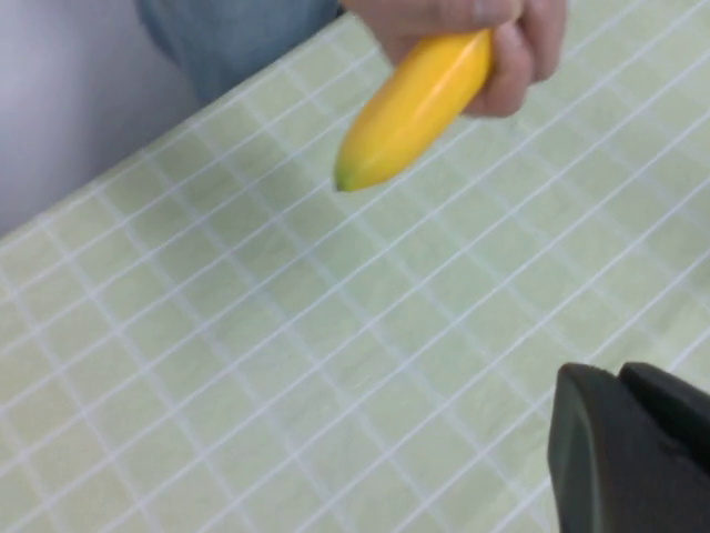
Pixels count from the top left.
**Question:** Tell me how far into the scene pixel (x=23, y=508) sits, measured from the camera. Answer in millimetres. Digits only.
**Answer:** 453

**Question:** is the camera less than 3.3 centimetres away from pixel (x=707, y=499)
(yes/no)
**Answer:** no

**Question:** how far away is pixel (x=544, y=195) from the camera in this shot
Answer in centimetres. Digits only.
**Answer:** 53.3

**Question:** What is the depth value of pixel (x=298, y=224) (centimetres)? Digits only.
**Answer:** 53.7

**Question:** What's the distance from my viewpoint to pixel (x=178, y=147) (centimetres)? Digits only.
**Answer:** 57.9

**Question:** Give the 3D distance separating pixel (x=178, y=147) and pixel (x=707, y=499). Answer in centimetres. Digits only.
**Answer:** 55.9

